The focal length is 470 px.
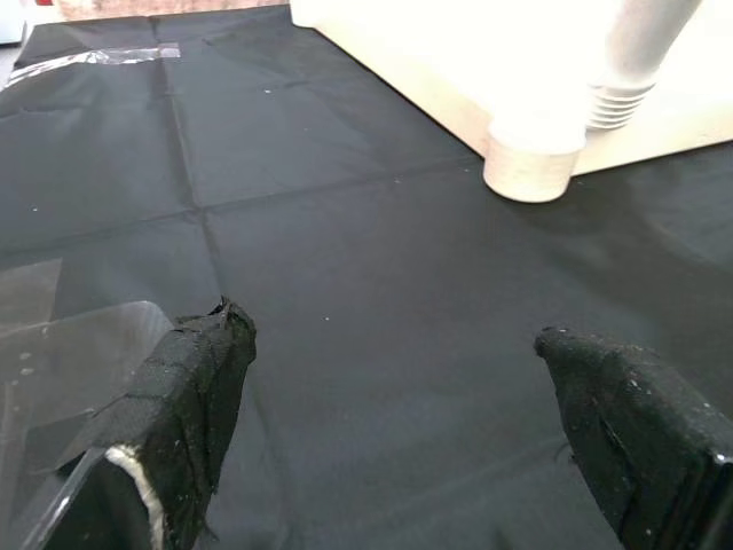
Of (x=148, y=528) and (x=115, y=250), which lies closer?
(x=148, y=528)

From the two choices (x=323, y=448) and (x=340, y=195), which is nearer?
(x=323, y=448)

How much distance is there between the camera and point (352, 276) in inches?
9.92

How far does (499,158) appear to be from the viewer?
0.962 feet

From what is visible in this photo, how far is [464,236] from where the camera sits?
0.279 metres

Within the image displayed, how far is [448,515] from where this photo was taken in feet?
0.518

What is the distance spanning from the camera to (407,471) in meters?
0.170

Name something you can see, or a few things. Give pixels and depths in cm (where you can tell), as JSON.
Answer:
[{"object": "held leg", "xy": [625, 97], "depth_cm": 27.7}, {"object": "empty socket", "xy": [528, 173], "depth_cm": 28.9}, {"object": "clear plastic sheet", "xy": [69, 354]}]

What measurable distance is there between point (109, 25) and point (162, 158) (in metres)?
0.461

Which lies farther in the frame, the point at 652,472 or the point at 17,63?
the point at 17,63

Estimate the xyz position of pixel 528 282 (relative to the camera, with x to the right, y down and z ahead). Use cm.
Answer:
(8.4, 0.3, 24.7)

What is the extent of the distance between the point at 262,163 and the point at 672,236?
0.916 ft

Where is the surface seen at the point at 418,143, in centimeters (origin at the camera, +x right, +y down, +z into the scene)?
(3.9, -10.7, 37.4)

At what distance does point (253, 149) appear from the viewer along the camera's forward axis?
36.7 centimetres

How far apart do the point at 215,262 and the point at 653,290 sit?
0.773 feet

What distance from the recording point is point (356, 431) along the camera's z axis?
18.2 cm

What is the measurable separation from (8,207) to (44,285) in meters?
0.099

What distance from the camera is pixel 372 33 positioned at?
481 millimetres
